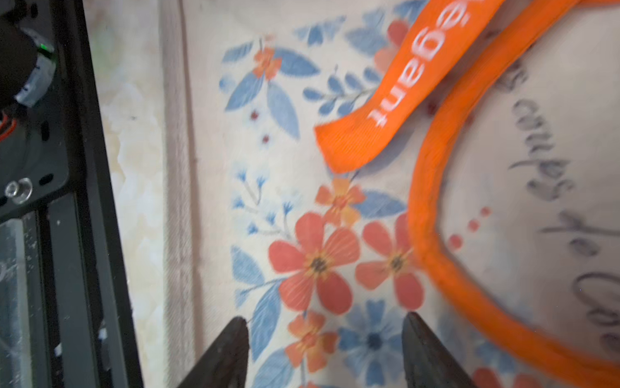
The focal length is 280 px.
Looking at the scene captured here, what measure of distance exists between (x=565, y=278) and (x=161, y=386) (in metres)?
0.209

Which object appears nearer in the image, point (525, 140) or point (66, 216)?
point (525, 140)

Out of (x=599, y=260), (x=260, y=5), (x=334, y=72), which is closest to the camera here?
(x=599, y=260)

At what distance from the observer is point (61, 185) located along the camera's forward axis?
0.192m

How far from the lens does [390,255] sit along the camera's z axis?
0.465 feet

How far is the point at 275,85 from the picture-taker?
0.177 meters

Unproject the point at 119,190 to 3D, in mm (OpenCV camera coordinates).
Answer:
(-126, -3, 193)

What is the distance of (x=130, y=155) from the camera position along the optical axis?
0.196m

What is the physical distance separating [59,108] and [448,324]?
0.277 metres

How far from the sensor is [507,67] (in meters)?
0.127

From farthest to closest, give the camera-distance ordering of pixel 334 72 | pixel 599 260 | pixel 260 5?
pixel 260 5, pixel 334 72, pixel 599 260

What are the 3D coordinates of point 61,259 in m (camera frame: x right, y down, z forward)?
(-0.159, 0.038, 0.192)

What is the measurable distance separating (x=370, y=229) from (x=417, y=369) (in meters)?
0.065

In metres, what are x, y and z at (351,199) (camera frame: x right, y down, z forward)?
(0.023, 0.002, 0.150)

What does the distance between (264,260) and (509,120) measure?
5.71 inches

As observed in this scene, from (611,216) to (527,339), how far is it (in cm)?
6.2

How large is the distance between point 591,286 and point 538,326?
27mm

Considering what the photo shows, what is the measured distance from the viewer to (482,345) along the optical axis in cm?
12.4

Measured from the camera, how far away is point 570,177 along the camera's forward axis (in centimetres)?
12.0

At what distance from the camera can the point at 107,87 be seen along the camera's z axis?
0.211m

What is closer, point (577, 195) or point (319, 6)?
point (577, 195)

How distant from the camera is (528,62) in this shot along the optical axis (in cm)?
13.1

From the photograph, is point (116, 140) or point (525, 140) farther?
point (116, 140)
